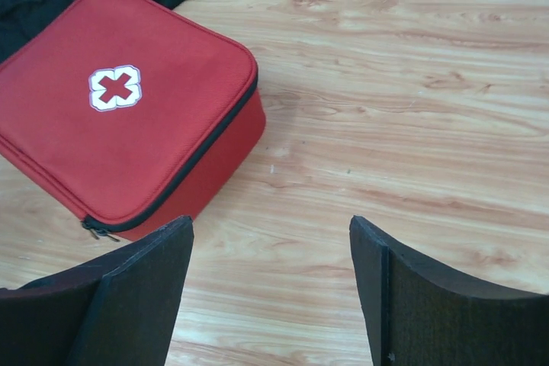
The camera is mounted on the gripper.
Depth-wise, along the approach, the red medicine kit at (x=117, y=110) lies in front of the fingers by 185 mm.
Relative to my fingers, the red medicine kit at (x=117, y=110) is on my left.
